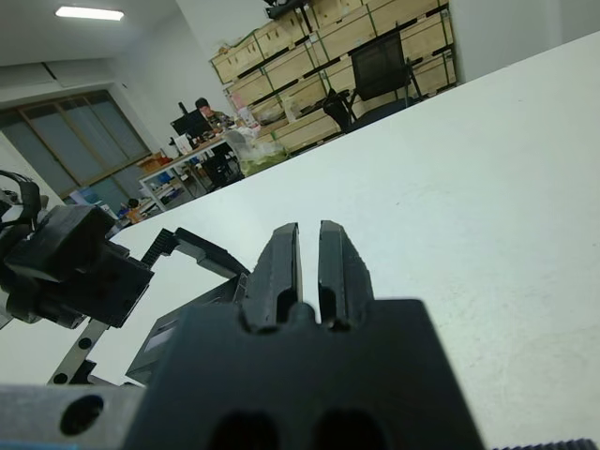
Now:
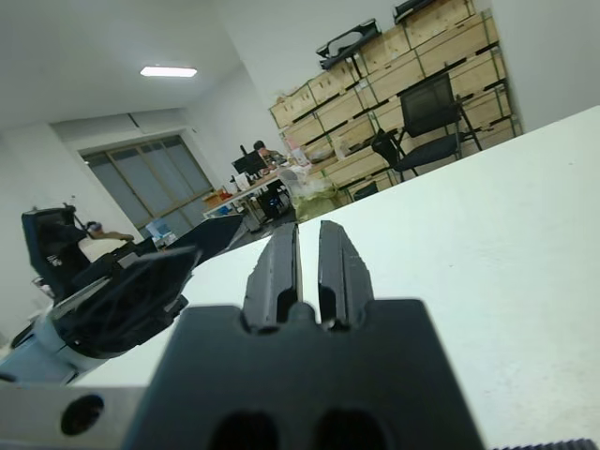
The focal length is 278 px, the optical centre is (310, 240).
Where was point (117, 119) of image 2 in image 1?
[29, 69]
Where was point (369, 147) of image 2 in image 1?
[321, 109]
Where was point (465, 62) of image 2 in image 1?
[416, 23]
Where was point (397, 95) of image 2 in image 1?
[349, 53]
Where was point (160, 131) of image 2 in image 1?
[83, 85]
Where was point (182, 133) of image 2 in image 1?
[110, 88]
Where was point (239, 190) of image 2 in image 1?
[180, 154]
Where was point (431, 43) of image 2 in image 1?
[383, 0]
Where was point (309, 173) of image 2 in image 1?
[258, 136]
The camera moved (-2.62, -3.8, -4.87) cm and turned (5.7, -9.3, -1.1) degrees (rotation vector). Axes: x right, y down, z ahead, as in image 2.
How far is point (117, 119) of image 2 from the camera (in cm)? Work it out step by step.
In image 1: (29, 69)
Lens distortion: too large to triangulate
Depth by eye ~ 379.6 cm
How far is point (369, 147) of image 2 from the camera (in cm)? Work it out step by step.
In image 1: (321, 109)
Lens distortion: small
Corrected for the turn = (321, 109) rotated by (-5.7, 9.3, 1.1) degrees = (368, 140)
Disparity in y = 140 - 147 = -7 px, too small to triangulate
Depth by eye ~ 230.6 cm
